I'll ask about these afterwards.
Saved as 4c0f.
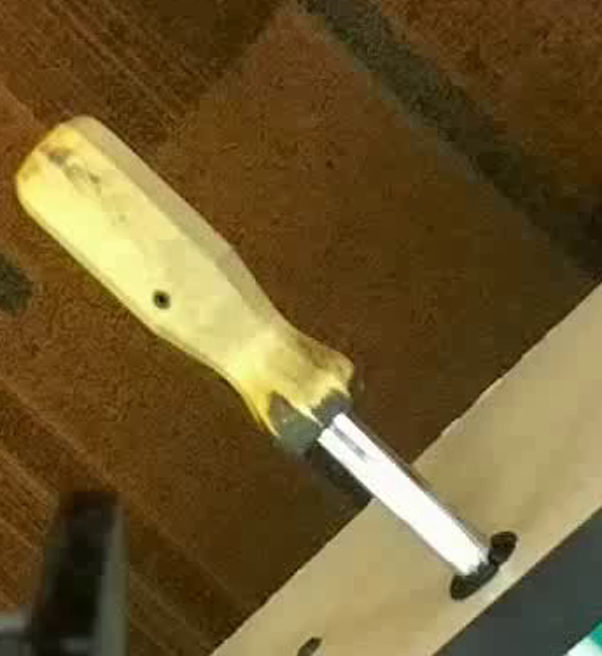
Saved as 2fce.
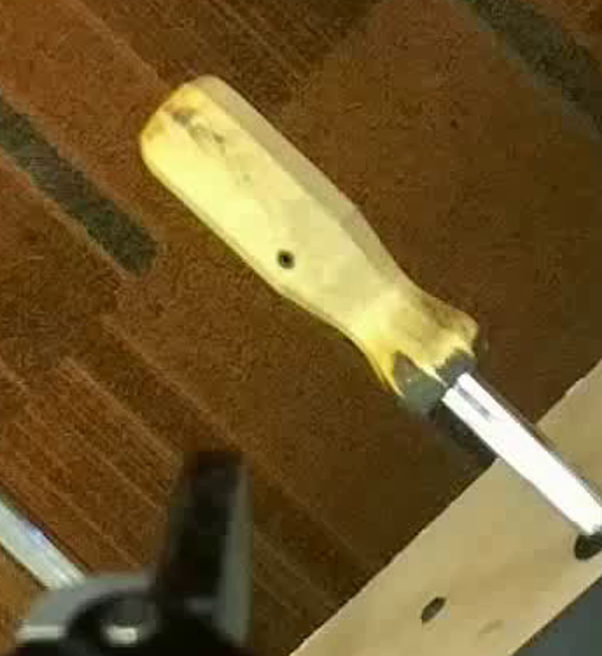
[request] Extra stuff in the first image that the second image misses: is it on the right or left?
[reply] right
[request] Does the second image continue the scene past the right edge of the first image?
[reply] no
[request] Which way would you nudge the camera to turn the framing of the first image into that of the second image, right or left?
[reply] left
